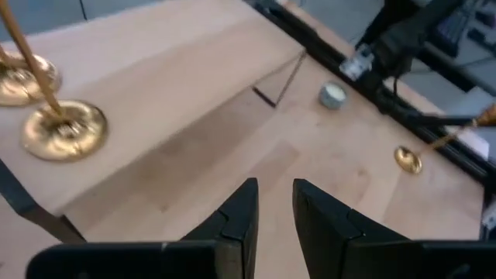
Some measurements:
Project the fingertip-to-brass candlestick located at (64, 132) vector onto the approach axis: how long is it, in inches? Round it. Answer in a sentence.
The forward distance from the fingertips along the gripper's axis to the brass candlestick located at (64, 132) is 5 inches.
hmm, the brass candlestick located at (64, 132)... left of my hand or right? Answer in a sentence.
Measured against the claw, the brass candlestick located at (64, 132) lies left.
